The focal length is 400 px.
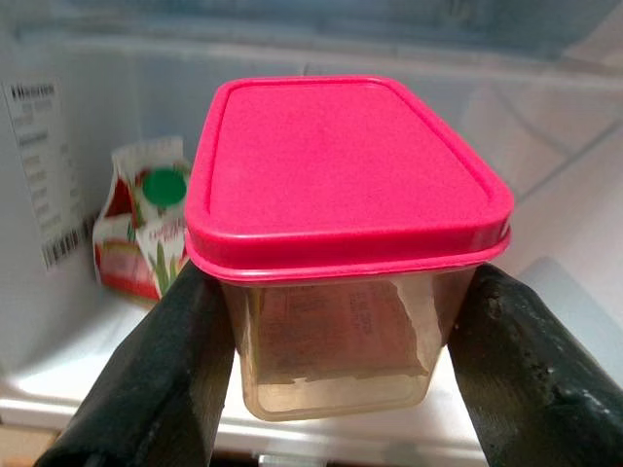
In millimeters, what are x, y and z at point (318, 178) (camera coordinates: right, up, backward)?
(2, 11, -82)

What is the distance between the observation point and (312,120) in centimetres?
10.8

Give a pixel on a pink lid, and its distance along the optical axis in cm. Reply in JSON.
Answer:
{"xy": [342, 185], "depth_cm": 8.0}

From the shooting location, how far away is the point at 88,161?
11.20 inches

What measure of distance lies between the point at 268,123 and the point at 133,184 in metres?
0.194

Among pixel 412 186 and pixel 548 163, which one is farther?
pixel 548 163

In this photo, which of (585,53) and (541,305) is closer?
(541,305)

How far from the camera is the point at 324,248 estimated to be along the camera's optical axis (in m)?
0.066

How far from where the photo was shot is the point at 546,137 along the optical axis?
0.949ft

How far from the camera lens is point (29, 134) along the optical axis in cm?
23.2

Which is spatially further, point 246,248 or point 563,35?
point 563,35

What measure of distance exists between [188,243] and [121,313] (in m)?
0.261

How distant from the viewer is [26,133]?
231mm

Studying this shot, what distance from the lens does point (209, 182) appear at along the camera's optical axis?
0.080 metres

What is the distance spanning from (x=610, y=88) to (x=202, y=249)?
0.906ft

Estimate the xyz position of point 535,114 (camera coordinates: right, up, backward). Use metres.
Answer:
(0.164, 0.085, -0.284)

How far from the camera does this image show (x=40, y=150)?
24.2 centimetres

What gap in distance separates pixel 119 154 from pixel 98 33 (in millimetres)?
87
